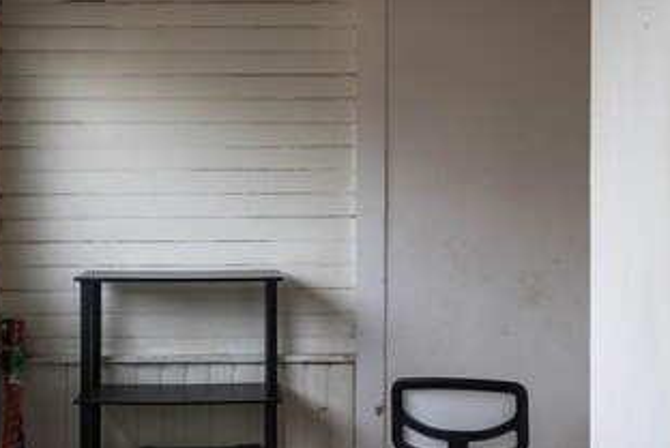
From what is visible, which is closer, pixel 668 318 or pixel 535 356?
pixel 668 318

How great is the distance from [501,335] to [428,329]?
0.92 ft

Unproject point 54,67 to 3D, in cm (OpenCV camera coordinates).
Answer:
(-105, -59, 365)

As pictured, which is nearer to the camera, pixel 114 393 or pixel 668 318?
pixel 668 318

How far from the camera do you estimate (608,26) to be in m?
1.38

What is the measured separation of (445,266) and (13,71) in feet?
5.86

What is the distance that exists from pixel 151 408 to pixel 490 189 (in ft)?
5.00

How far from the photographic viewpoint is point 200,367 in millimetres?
3710

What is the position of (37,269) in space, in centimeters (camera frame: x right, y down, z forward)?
(-112, 17, 367)

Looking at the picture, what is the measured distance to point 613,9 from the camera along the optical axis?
4.44 feet

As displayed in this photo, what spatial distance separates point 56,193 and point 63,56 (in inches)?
20.4

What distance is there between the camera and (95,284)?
348 centimetres

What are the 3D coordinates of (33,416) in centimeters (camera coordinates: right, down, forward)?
(-114, 73, 368)

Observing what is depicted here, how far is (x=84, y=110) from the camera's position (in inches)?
144

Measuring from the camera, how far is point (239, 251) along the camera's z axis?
3.75m

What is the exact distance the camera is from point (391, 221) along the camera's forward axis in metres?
3.75

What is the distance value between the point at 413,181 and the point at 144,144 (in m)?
1.02

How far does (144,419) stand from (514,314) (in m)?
1.45

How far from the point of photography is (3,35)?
3624 millimetres

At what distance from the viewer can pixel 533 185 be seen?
3.80m
